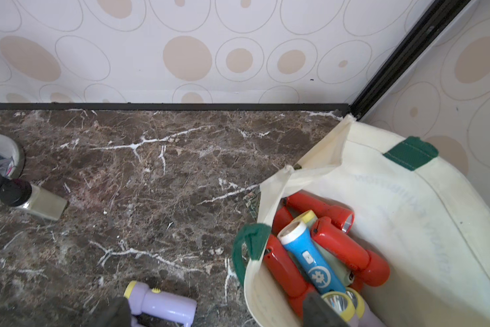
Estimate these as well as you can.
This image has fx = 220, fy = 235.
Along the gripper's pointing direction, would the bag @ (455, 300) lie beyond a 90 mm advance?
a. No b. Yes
b
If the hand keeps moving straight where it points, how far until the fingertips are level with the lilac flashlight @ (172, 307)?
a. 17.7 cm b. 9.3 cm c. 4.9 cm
a
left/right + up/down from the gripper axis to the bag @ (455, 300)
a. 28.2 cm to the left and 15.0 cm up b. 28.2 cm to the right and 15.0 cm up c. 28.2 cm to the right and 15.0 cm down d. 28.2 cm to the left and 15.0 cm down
c
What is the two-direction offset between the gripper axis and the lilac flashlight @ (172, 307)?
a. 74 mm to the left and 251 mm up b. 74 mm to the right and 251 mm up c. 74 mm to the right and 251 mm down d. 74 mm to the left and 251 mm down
d
